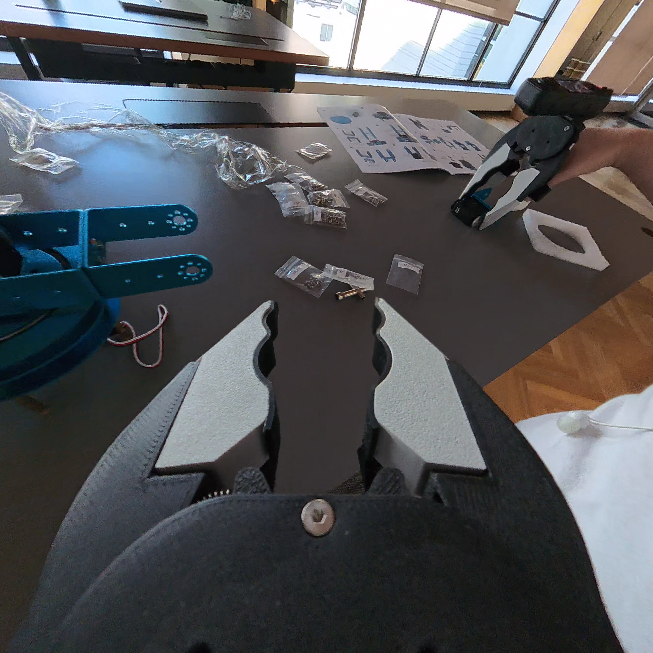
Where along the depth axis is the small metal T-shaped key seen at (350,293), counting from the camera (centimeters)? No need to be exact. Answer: 31 cm
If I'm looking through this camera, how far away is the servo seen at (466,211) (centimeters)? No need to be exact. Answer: 45 cm
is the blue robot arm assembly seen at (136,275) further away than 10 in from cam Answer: No
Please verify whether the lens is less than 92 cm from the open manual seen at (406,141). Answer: Yes
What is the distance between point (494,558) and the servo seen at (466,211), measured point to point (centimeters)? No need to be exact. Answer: 51 cm
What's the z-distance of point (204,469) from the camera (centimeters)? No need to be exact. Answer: 6 cm
